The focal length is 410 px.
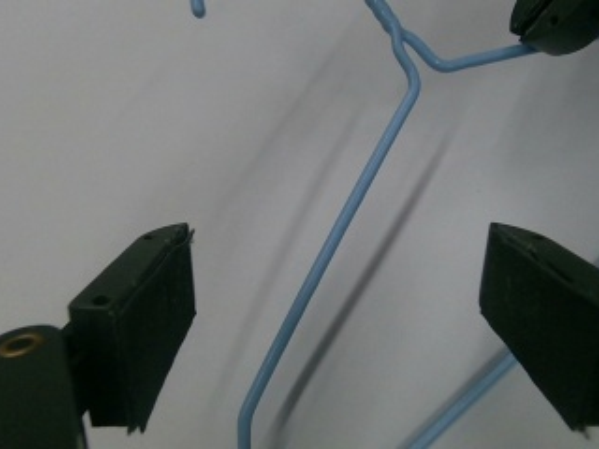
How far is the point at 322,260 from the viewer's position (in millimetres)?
167

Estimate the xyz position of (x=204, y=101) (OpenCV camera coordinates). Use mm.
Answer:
(-51, -66, 218)

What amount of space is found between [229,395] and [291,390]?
0.078 ft

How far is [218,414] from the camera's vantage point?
0.151 m

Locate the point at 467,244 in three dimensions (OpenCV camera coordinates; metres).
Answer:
(0.068, 0.008, 0.164)

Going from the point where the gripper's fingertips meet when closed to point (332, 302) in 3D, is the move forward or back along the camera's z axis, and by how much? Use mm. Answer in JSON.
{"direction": "forward", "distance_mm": 50}

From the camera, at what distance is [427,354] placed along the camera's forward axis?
0.490 ft

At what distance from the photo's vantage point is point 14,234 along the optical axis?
20.1 centimetres

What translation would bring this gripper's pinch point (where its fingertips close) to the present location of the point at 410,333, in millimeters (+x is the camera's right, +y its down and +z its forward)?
(33, 35, 41)

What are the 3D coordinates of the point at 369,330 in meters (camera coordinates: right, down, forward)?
(0.027, 0.041, 0.156)

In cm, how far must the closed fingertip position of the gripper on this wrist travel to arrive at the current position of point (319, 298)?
5.7

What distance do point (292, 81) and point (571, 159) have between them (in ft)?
0.445

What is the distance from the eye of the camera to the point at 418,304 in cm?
15.7

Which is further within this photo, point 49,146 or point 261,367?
point 49,146

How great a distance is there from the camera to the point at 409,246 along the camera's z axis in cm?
16.8

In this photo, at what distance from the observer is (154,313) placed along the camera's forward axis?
7.7 centimetres

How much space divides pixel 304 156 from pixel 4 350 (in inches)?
5.92

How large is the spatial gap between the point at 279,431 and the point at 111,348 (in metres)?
0.100

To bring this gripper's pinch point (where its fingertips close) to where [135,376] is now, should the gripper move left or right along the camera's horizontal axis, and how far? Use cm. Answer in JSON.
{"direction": "left", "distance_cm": 3.8}

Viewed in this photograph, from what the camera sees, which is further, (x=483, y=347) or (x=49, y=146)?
(x=49, y=146)

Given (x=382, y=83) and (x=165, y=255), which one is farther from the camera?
(x=382, y=83)

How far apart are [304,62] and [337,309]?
13.5cm

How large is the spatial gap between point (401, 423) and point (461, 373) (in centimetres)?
2.8

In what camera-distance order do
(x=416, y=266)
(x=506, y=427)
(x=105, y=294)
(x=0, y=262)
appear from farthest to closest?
(x=0, y=262) > (x=416, y=266) > (x=506, y=427) > (x=105, y=294)

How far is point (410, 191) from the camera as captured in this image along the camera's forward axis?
0.583 feet

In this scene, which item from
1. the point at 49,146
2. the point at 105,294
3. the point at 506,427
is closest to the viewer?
the point at 105,294

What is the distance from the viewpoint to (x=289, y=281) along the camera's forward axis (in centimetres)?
16.9
